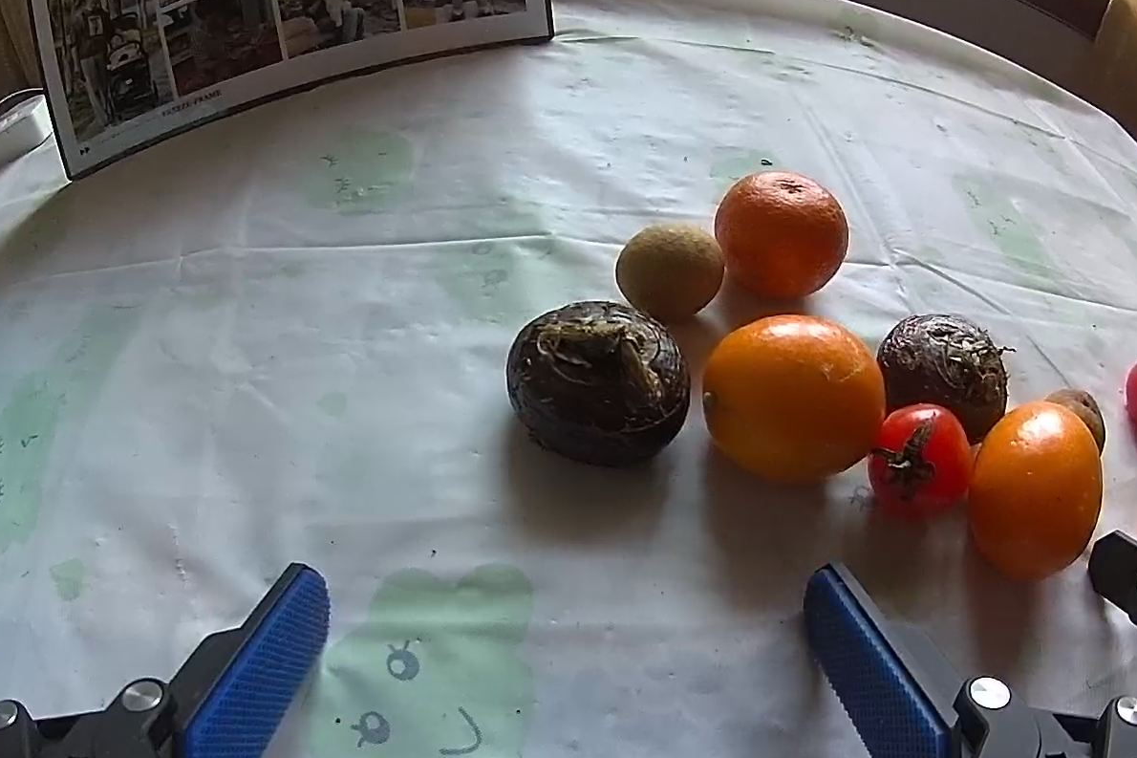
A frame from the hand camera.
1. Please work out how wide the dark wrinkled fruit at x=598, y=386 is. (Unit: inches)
1.5 in
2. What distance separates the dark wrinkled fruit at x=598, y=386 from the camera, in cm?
11.8 cm
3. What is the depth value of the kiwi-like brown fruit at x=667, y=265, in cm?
14.4 cm
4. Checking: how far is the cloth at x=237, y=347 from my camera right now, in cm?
15.0 cm
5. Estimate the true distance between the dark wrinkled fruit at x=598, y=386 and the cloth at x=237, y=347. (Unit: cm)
10.7 cm
